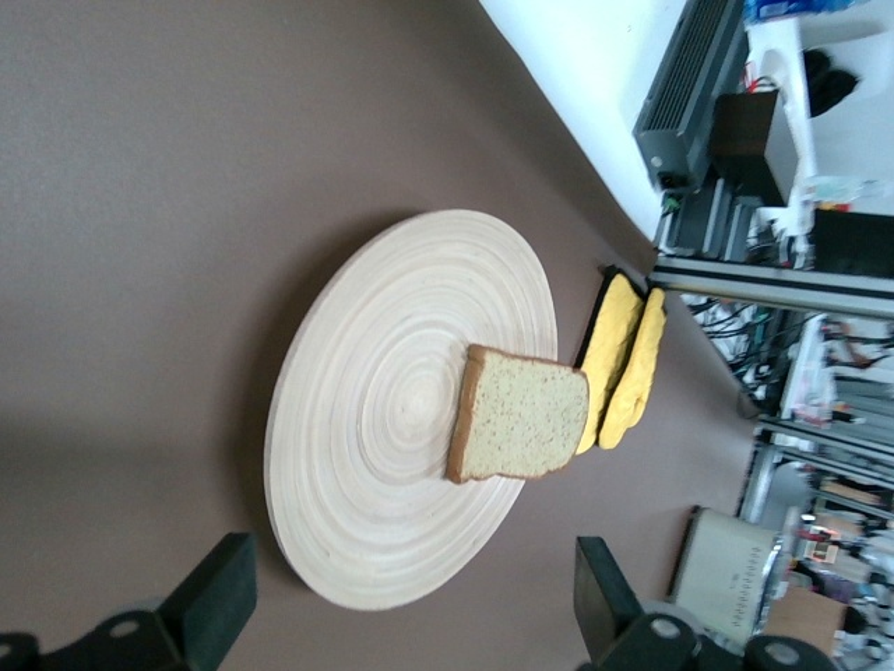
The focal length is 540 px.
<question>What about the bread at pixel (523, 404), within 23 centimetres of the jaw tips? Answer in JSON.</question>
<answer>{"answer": false}</answer>
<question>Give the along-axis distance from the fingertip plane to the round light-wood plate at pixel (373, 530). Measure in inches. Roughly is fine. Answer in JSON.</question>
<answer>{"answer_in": 9}</answer>
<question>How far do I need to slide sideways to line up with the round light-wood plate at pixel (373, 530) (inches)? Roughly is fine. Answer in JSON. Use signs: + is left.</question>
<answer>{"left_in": 2}</answer>
